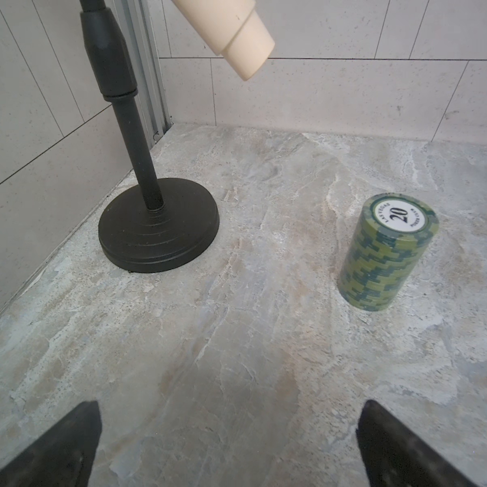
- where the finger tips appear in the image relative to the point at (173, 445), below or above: above
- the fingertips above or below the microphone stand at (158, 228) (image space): below
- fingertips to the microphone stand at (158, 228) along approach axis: 163 mm
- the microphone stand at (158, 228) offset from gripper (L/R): left: 63 mm
